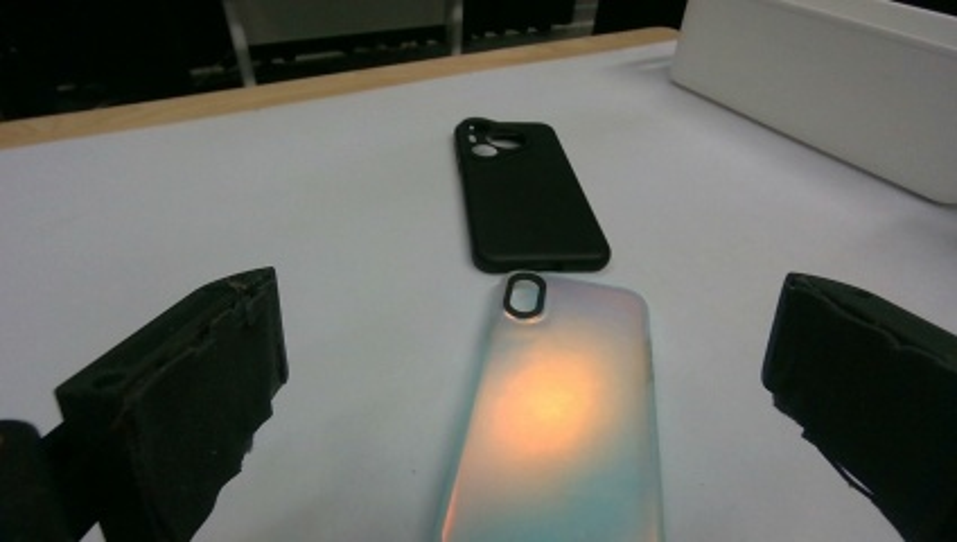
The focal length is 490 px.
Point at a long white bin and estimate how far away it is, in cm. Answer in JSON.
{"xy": [824, 77], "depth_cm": 37.5}
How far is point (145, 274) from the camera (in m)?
0.247
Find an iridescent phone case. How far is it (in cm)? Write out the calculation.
Position in the image: (565, 416)
Edge pixels: (472, 409), (653, 409)
Span in the image = 653 − 472 = 181 px
True span ≈ 7.7 cm
Depth = focal length × true span / span in the image = 490 × 7.7 / 181 = 20.8 cm
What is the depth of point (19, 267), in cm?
24.3
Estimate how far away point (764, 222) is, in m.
0.320
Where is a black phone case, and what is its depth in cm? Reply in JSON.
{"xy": [529, 197], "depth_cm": 30.4}
